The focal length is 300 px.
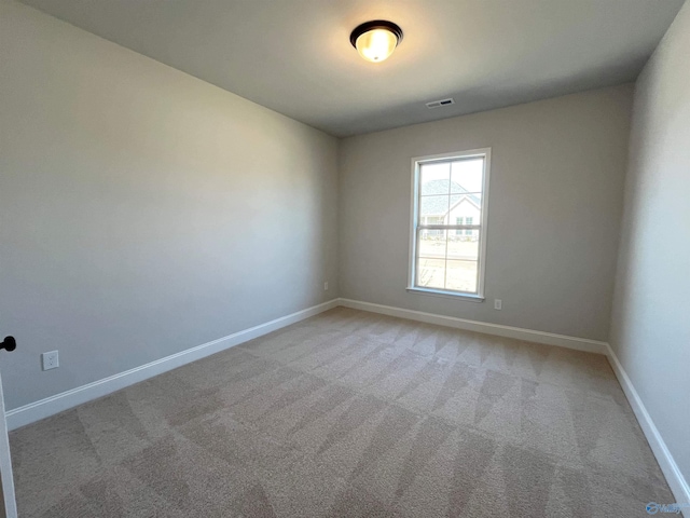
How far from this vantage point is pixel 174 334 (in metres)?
2.68

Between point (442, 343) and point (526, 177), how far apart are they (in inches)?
80.1

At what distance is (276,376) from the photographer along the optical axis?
2549mm

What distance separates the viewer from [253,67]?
2.50m

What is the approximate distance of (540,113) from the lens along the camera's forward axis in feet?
10.2

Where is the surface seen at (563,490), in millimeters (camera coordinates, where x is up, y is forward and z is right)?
(-1142, 1465, 1078)

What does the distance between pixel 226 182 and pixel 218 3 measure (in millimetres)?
1505

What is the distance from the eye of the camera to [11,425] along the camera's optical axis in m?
1.85

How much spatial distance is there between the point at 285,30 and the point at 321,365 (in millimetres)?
2649

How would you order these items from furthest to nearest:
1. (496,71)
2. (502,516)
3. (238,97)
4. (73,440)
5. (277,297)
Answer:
1. (277,297)
2. (238,97)
3. (496,71)
4. (73,440)
5. (502,516)

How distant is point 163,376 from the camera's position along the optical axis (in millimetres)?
2545

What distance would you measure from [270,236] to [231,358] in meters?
1.42

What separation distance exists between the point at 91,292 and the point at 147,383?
0.84 meters

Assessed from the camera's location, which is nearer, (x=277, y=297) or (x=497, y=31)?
(x=497, y=31)

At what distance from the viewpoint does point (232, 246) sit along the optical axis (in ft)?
10.3

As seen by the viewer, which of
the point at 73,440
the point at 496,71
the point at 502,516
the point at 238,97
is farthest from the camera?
the point at 238,97

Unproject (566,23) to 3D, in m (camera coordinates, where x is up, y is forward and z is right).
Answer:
(1.54, 1.94, 1.45)

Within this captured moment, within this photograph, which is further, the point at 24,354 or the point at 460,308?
the point at 460,308

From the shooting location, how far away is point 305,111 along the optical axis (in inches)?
137

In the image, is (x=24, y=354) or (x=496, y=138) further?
(x=496, y=138)

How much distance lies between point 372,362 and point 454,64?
105 inches

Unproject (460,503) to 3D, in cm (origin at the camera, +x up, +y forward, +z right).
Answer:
(-114, 139, 54)

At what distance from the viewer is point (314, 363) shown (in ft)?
9.12
